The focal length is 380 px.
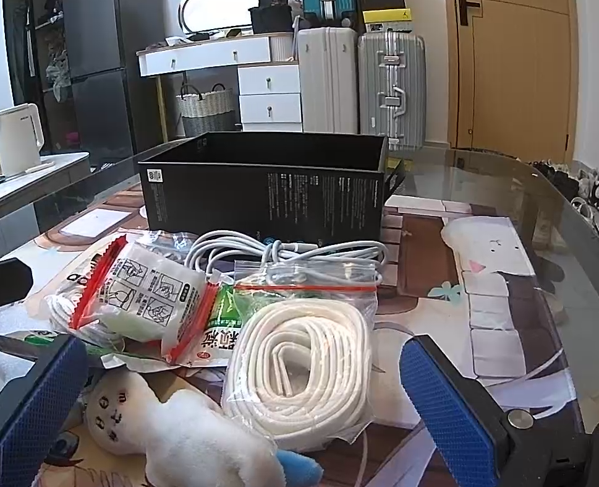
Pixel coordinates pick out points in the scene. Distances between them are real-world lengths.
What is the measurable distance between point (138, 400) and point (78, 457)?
0.155 feet

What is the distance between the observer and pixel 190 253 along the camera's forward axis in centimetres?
24.2

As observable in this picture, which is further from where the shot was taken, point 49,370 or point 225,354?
point 225,354

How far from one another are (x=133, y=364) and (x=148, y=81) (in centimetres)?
247.1

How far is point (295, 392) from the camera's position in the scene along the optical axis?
146 millimetres

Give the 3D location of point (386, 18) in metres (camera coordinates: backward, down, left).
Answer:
(-1.694, -1.150, -0.489)

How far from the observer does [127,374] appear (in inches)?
5.16

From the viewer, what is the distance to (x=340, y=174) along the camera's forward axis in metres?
0.227

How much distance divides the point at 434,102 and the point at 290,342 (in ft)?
7.832

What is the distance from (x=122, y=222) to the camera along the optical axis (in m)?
0.348

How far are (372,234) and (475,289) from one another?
0.274 ft

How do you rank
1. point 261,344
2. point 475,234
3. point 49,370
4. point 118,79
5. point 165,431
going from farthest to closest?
point 118,79
point 475,234
point 261,344
point 165,431
point 49,370

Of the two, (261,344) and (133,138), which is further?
(133,138)

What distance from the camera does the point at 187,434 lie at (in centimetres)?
10.1

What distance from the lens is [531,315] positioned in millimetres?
210

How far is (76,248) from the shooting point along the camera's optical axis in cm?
29.7

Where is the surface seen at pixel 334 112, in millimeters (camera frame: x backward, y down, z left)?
(-1900, -675, -196)

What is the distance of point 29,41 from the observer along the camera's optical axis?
2.063 metres

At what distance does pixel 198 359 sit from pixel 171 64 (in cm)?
220.0

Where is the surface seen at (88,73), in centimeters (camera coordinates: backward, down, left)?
(-204.5, -113.6, 136.2)

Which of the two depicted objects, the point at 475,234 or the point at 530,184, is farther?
the point at 530,184

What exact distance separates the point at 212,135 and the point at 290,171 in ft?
0.487

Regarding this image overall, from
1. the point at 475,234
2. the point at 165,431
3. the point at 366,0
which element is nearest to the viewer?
the point at 165,431
